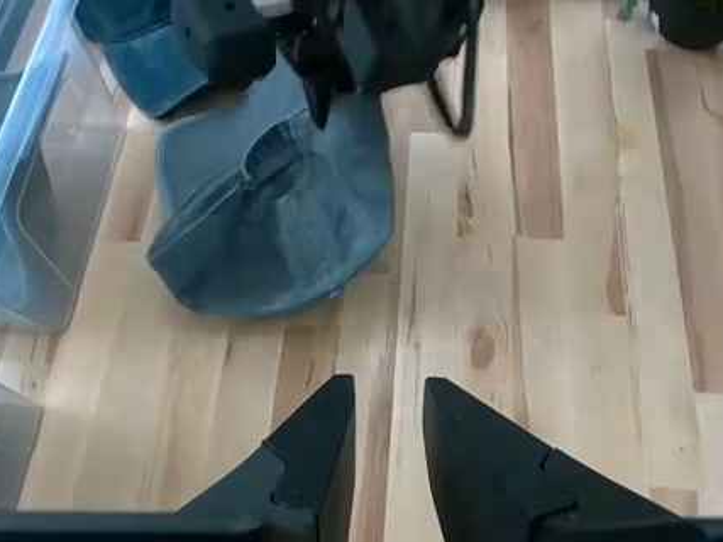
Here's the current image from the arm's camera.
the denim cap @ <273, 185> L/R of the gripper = Left.
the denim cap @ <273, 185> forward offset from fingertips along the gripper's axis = 33.1 cm.
